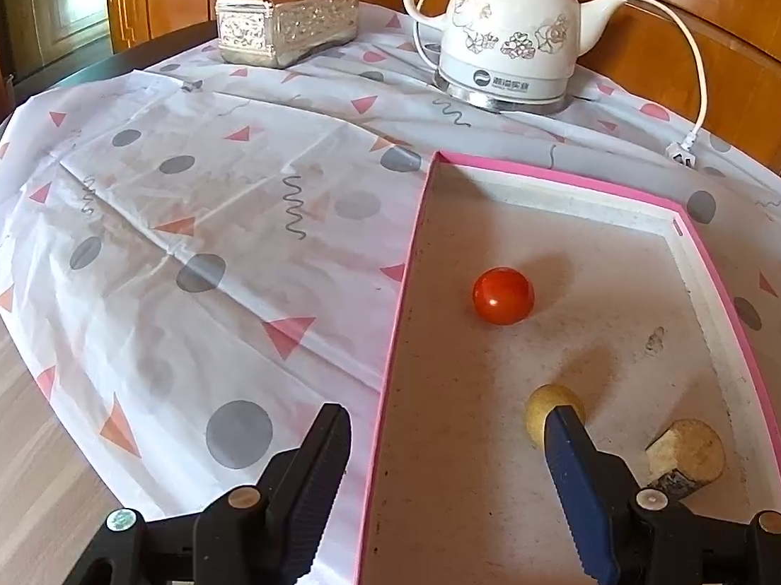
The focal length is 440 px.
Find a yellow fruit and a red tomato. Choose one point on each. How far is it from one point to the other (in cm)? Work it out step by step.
Yellow fruit: pixel (533, 417), depth ≈ 16.8 cm
Red tomato: pixel (502, 292), depth ≈ 20.5 cm
Offset across the image ≈ 5.1 cm
Depth offset = 20.5 - 16.8 = 3.7 cm
Straight-line distance = sqrt(offset across the image^2 + depth offset^2) = sqrt(5.1^2 + 3.7^2) = 6.3 cm
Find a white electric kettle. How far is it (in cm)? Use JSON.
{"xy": [513, 25], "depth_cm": 35.0}
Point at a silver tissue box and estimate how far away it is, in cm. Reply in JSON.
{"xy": [270, 25], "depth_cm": 39.5}
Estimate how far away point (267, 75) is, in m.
0.41
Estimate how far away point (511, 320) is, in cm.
20.9
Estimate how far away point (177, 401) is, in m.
0.17
